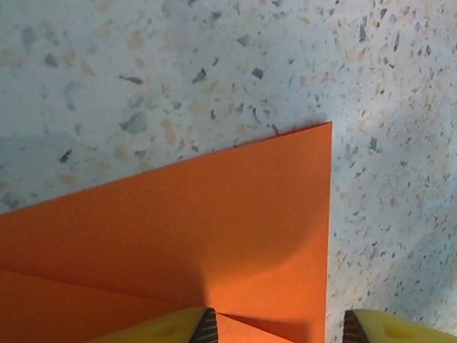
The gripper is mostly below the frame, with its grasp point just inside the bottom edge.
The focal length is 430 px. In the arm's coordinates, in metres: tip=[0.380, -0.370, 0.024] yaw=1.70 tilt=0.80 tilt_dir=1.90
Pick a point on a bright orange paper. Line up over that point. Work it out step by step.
Bright orange paper: at (222, 231)
Going straight down, the gripper lands at: (245, 304)
Offset right in the image ≈ -0.005 m
Offset up in the image ≈ 0.021 m
Image right, in the arm's axes = (cos(yaw), sin(yaw)) = (cos(1.70), sin(1.70)) = (-0.129, 0.992)
Image up, in the arm's axes = (-sin(yaw), cos(yaw)) = (-0.992, -0.129)
Move = offset right · image right + offset up · image up = -0.005 · (-0.129, 0.992) + 0.021 · (-0.992, -0.129) = (-0.020, -0.008) m
Goal = tip + move = (0.380, -0.370) + (-0.020, -0.008) = (0.360, -0.378) m
Length of the move = √((-0.020)² + (-0.008)²) = 0.022 m
Lined up to begin with (within 0.02 m)? 0.022 ≥ 0.02, so no
